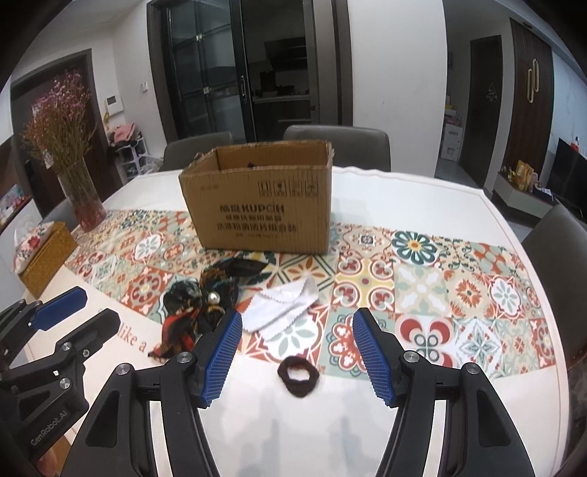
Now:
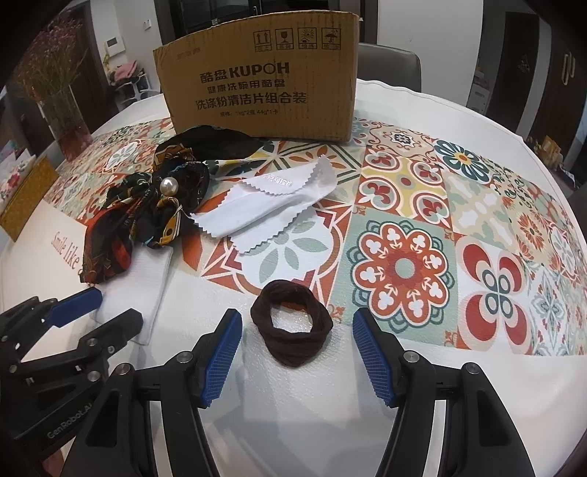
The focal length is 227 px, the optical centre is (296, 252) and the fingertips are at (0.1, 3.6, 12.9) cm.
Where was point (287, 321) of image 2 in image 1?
[296, 374]
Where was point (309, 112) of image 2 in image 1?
[299, 237]
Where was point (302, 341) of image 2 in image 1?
[305, 383]
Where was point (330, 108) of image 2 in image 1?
[313, 234]
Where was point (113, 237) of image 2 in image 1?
[183, 332]
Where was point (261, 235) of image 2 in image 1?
[276, 329]
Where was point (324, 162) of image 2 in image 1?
[311, 280]
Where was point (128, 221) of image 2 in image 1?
[193, 322]
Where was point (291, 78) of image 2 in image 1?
[286, 215]
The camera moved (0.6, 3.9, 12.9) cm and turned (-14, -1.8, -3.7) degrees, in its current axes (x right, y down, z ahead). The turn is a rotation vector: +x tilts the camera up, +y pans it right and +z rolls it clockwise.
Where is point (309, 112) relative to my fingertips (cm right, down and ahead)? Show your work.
Same point in image 1: (299, 237)
Lens distortion: too large to triangulate
Depth ≈ 20.3 cm
Right of the camera ≈ 1.3 cm
Down from the camera ≈ -14.5 cm
From the fingertips = (right, down, depth) - fingertips = (1.3, -14.5, 20.3) - (0.1, 3.6, 12.9) = (1.2, -18.1, 7.4) cm
If I closed now, would that point be between the fingertips? no
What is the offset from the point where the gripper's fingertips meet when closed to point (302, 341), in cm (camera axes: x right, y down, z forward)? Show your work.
Same point in image 1: (305, 383)
Lens distortion: too large to triangulate
Depth ≈ 11.2 cm
Right of the camera ≈ 0.3 cm
Down from the camera ≈ 4.6 cm
From the fingertips = (right, down, depth) - fingertips = (0.3, 4.6, 11.2) - (0.1, 3.6, 12.9) = (0.2, 1.0, -1.7) cm
If I closed now, would that point be between the fingertips? yes
